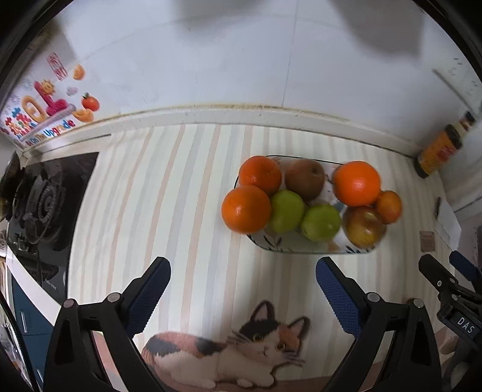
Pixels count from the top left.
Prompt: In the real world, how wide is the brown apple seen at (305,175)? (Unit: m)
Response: 0.058

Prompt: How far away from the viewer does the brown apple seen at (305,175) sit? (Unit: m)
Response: 0.241

